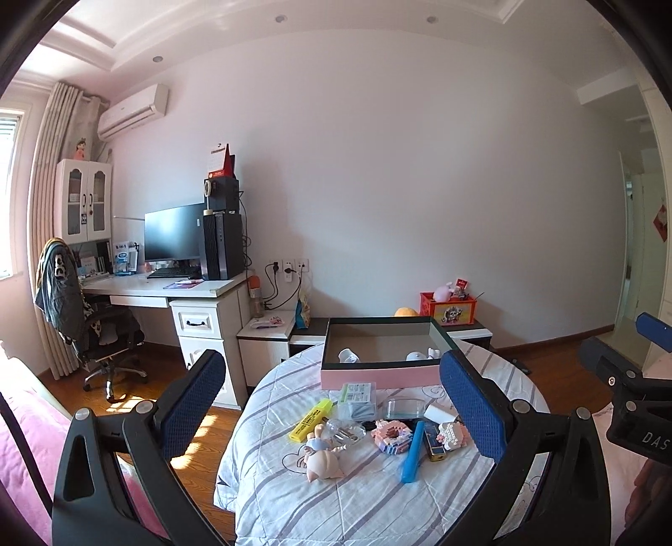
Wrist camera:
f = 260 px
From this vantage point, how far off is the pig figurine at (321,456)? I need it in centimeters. Approximately 26.3 centimeters
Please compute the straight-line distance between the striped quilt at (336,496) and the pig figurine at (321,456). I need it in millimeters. Approximately 58 millimeters
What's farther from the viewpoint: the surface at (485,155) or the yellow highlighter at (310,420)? The surface at (485,155)
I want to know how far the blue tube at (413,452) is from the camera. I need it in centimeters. Approximately 26.7 centimeters
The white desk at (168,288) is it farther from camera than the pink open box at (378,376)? Yes
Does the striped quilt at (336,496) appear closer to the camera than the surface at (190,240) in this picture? Yes
